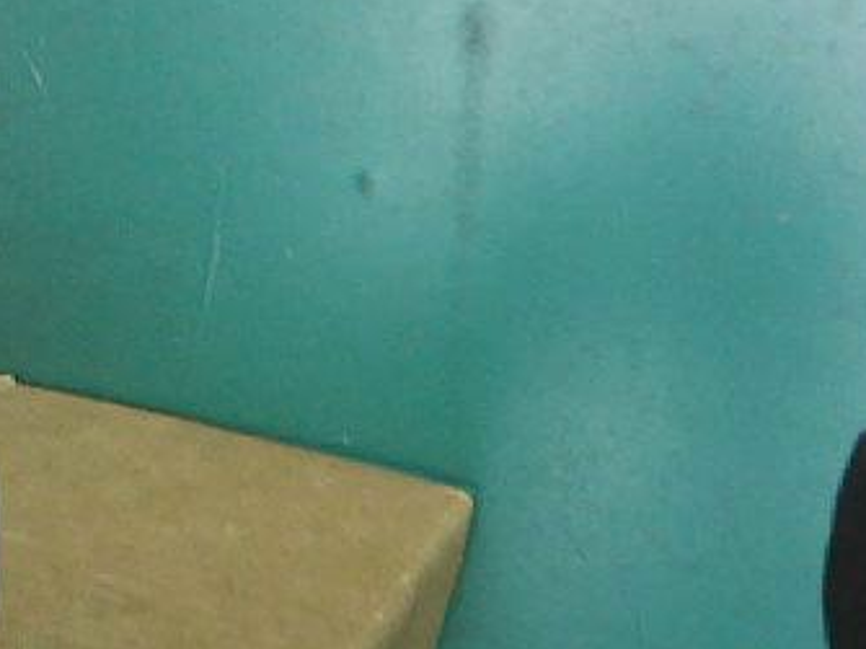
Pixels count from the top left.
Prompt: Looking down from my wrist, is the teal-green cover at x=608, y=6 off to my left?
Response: No

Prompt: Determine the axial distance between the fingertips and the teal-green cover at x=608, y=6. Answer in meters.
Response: Roughly 0.135 meters ahead of the tips.

